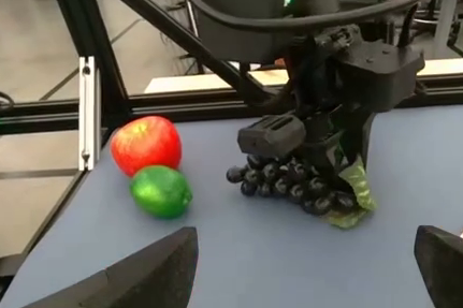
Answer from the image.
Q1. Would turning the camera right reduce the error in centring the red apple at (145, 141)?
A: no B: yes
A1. A

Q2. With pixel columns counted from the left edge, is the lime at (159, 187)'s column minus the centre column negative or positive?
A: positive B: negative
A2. B

